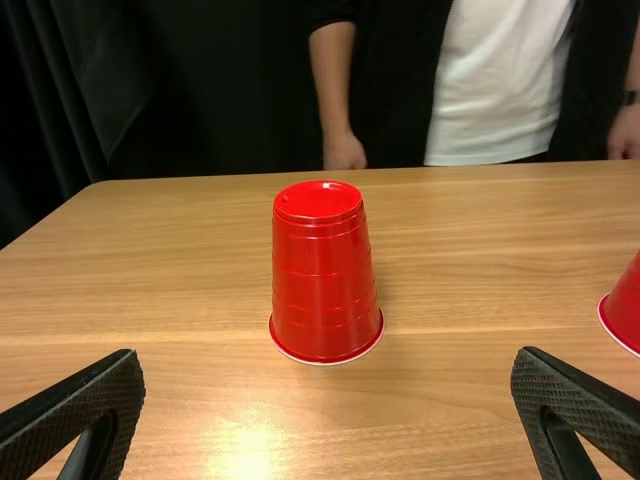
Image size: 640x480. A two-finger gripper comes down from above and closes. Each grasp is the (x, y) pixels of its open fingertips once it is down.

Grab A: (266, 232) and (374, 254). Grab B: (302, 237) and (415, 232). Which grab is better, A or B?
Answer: A

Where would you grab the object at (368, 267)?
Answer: [[257, 246], [382, 239]]

